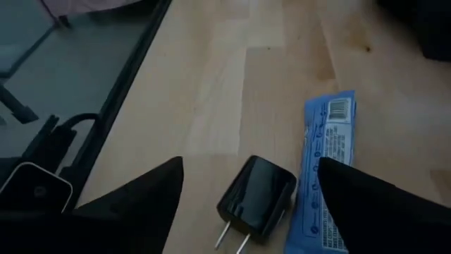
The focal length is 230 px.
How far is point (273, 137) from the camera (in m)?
0.182
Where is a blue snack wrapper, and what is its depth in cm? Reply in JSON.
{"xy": [315, 144], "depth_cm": 15.5}
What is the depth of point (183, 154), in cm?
18.3
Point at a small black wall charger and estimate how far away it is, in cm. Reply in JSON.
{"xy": [257, 197], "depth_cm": 12.5}
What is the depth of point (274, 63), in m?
0.234
